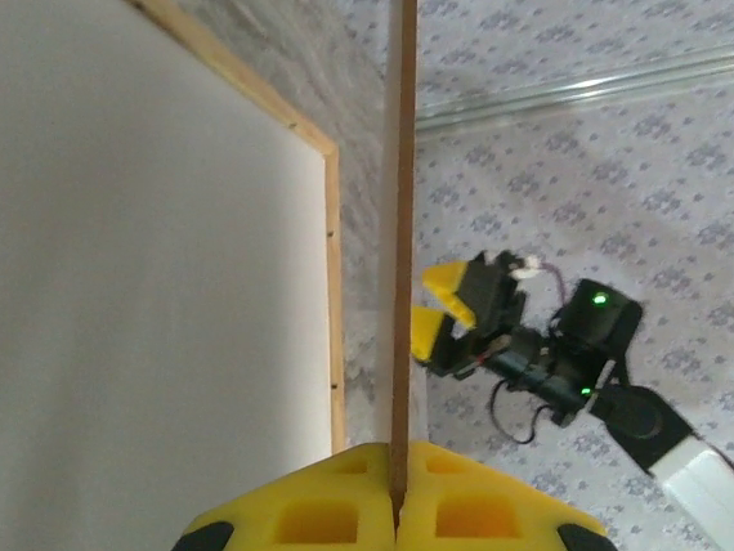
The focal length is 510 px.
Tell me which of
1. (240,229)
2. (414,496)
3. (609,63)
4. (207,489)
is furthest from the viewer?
(609,63)

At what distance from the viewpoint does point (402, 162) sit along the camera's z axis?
0.081 meters

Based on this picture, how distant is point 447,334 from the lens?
0.511 metres

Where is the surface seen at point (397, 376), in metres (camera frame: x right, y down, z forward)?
(0.005, 0.016, 0.077)

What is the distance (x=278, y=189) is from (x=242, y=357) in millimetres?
139

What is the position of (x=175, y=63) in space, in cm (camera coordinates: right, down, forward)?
(-11.6, -12.9, 31.1)

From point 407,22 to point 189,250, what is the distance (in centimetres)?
25.3

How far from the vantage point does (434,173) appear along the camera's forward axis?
0.863m

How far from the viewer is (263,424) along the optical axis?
0.359m

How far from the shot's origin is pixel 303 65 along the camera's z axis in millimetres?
470

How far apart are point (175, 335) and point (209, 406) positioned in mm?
51

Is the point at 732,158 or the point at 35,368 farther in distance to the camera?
the point at 732,158

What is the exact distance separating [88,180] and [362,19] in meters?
0.468

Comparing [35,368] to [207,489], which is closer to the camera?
[35,368]

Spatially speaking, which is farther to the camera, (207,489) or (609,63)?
(609,63)

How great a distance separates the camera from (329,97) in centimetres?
52.0

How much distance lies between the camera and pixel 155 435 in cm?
26.9

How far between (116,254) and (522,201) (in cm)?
66.8

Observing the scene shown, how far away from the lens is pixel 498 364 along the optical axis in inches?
18.17

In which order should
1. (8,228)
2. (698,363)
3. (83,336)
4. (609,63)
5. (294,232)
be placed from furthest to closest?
(609,63) → (698,363) → (294,232) → (83,336) → (8,228)

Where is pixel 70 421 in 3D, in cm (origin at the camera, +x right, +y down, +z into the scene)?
(-13.1, 6.4, 22.5)

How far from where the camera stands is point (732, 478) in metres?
0.389

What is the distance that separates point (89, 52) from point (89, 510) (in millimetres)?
218
